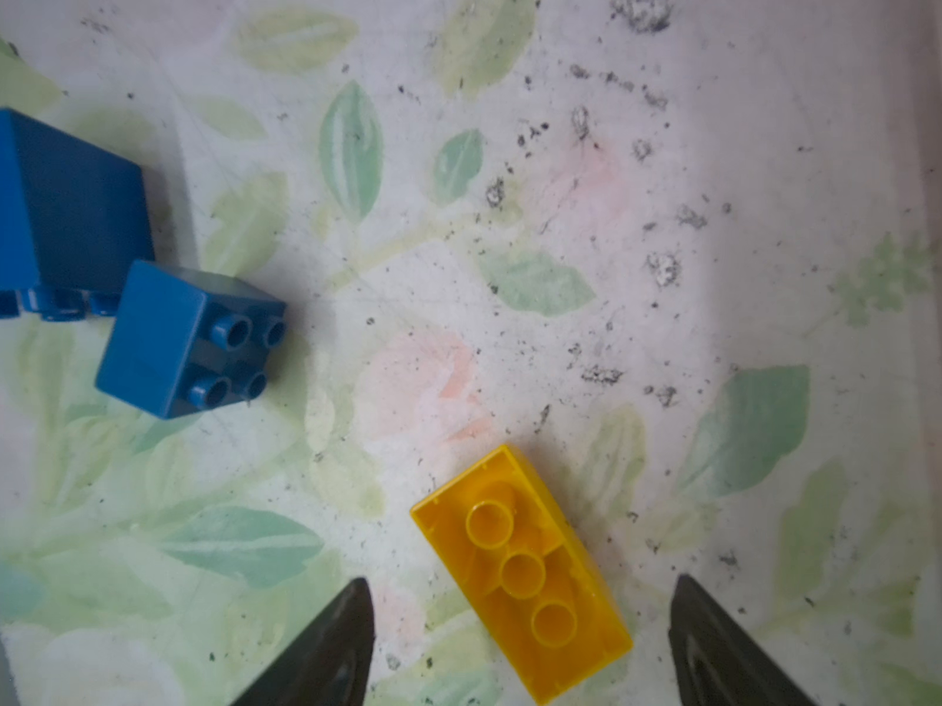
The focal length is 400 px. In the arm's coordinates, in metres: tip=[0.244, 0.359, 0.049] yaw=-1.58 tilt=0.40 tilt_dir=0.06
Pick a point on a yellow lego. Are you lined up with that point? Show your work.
Yellow lego: at (490, 520)
Where the gripper would land: (518, 562)
Gap right in the picture ≈ -0.007 m
Gap up in the picture ≈ 0.011 m
Picture right, in the arm's axes = (cos(yaw), sin(yaw)) = (cos(-1.58), sin(-1.58)) = (-0.009, -1.000)
Picture up, in the arm's axes = (-sin(yaw), cos(yaw)) = (1.000, -0.009)
Move = gap right × picture right + gap up × picture up = -0.007 × (-0.009, -1.000) + 0.011 × (1.000, -0.009) = (0.011, 0.007) m
Target = tip + move = (0.244, 0.359) + (0.011, 0.007) = (0.255, 0.366) m
Length of the move = √(0.011² + 0.007²) = 0.013 m
Lined up (within 0.02 m)? 0.013 < 0.02, so yes
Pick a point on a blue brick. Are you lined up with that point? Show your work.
Blue brick: at (199, 327)
Where the gripper would land: (518, 562)
Gap right in the picture ≈ -0.076 m
Gap up in the picture ≈ 0.061 m
Picture right, in the arm's axes = (cos(yaw), sin(yaw)) = (cos(-1.58), sin(-1.58)) = (-0.009, -1.000)
Picture up, in the arm's axes = (-sin(yaw), cos(yaw)) = (1.000, -0.009)
Move = gap right × picture right + gap up × picture up = -0.076 × (-0.009, -1.000) + 0.061 × (1.000, -0.009) = (0.062, 0.075) m
Target = tip + move = (0.244, 0.359) + (0.062, 0.075) = (0.306, 0.434) m
Length of the move = √(0.062² + 0.075²) = 0.097 m
Lined up (within 0.02 m)? 0.097 ≥ 0.02, so no
